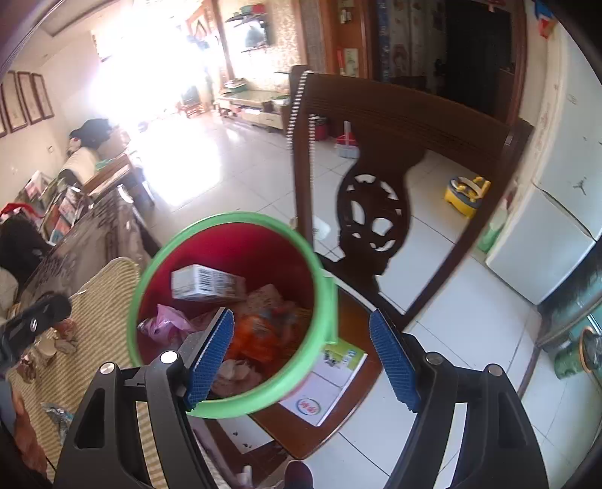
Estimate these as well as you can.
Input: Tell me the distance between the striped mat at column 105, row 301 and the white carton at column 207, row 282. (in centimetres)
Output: Roughly 23.1 centimeters.
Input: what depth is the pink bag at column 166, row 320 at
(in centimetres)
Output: That's 23.1 centimeters.
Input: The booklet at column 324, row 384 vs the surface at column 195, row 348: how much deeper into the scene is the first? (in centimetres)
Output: Approximately 29.9 centimeters.
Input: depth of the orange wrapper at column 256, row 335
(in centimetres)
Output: 27.4 centimeters from the camera.
